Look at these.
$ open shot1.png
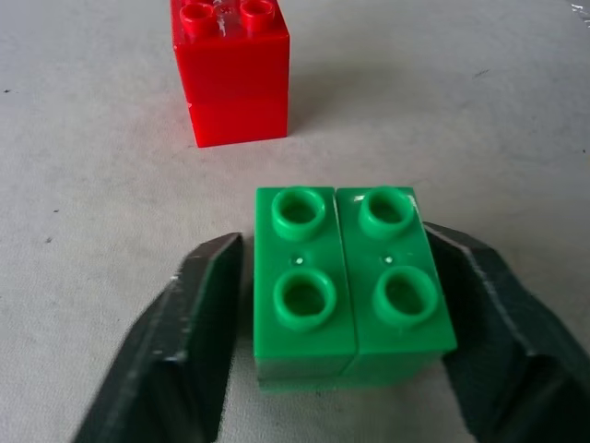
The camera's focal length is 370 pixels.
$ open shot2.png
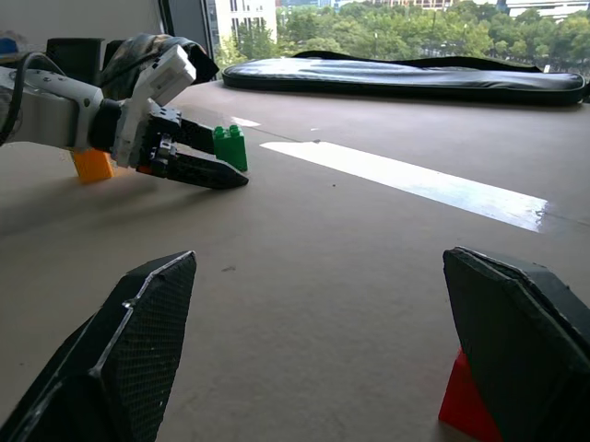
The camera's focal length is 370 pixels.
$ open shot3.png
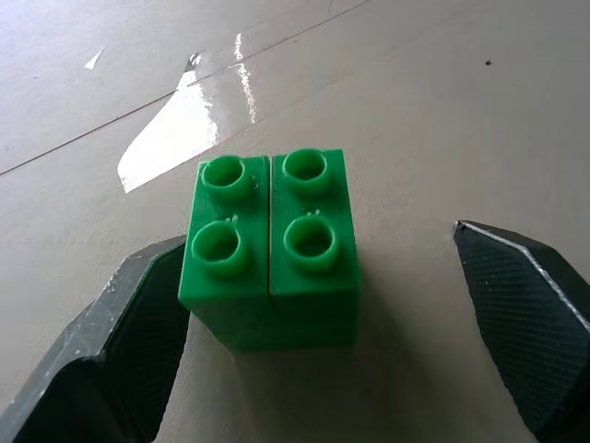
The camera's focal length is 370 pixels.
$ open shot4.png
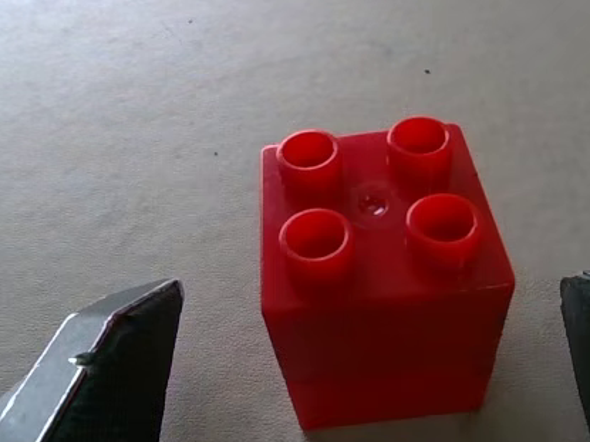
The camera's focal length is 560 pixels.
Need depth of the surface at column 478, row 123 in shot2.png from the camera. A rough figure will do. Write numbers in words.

Forty-six centimetres

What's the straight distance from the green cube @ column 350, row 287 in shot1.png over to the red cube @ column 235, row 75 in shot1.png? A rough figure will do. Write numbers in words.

Seven centimetres

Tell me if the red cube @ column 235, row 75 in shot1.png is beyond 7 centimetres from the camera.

Yep

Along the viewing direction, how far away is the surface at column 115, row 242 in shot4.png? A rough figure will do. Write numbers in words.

Thirteen centimetres

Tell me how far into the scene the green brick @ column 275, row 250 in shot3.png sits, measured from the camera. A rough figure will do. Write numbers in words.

Seven centimetres

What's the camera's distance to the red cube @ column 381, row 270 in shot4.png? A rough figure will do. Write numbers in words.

Eight centimetres

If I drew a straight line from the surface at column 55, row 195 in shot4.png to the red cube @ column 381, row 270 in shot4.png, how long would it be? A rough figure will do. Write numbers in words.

Ten centimetres

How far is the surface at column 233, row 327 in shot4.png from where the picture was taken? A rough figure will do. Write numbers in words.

Eleven centimetres

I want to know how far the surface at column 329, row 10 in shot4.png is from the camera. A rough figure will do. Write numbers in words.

Eighteen centimetres

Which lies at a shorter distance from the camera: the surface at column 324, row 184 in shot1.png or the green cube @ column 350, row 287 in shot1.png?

The green cube @ column 350, row 287 in shot1.png

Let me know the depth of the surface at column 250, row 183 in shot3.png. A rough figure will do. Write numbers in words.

Eight centimetres

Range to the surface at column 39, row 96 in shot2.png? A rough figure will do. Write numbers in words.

Thirty centimetres

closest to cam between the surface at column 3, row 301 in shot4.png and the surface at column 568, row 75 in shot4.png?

The surface at column 3, row 301 in shot4.png

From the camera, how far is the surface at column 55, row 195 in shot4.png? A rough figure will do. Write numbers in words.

Fourteen centimetres

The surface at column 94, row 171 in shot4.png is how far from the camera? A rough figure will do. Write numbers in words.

Fifteen centimetres

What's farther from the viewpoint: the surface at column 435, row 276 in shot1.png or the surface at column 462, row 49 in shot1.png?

The surface at column 462, row 49 in shot1.png

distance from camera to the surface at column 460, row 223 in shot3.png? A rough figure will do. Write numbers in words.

Ten centimetres

